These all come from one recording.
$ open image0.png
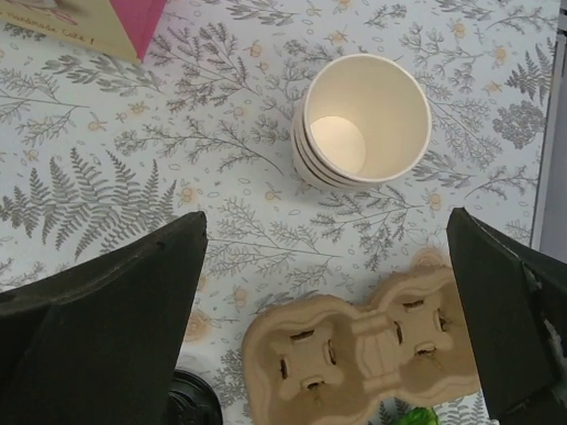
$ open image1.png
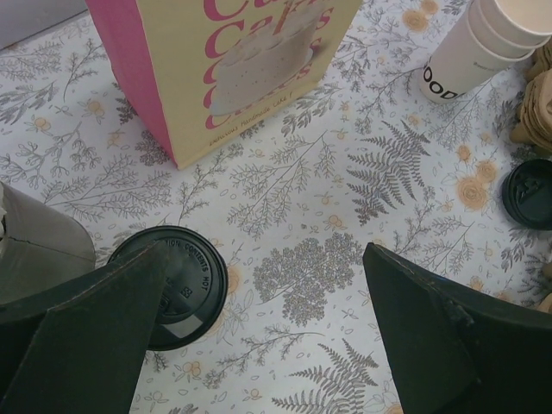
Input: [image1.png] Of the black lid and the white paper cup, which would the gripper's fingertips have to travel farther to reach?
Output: the black lid
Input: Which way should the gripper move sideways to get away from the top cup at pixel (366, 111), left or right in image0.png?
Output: left
